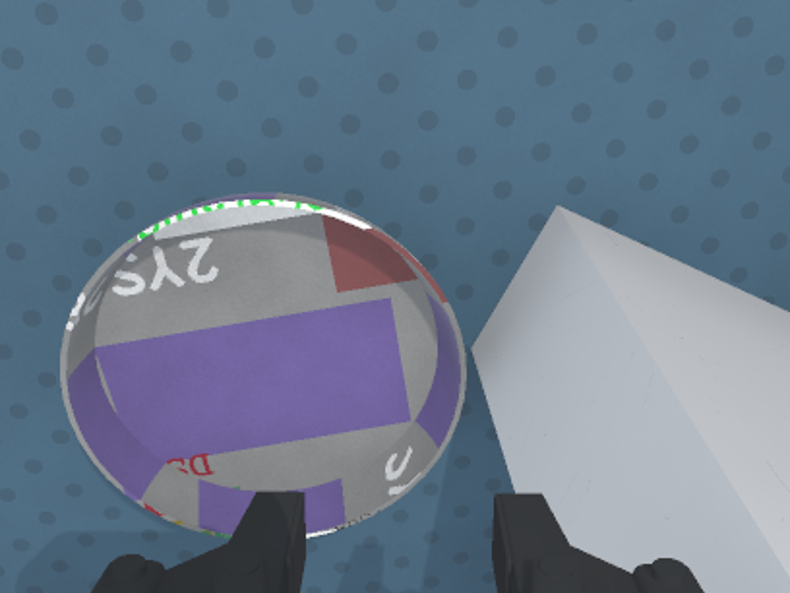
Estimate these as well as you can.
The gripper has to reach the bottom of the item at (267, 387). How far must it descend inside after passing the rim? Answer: 0.6 inches
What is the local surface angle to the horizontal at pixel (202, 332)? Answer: 0 degrees
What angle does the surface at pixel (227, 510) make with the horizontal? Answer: 74 degrees
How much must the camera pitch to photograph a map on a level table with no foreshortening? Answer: 28 degrees
